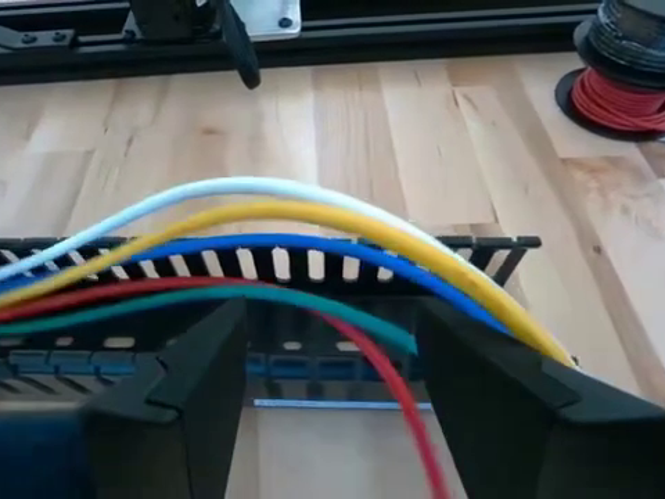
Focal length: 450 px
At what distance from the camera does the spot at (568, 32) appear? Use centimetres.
28.1 cm
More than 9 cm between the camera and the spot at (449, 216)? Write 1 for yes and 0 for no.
1
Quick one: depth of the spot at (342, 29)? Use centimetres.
27.9 cm
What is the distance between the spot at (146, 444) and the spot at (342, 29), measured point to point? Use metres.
0.281 m
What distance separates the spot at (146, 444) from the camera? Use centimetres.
4.8 cm
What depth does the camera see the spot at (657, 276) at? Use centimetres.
19.1 cm
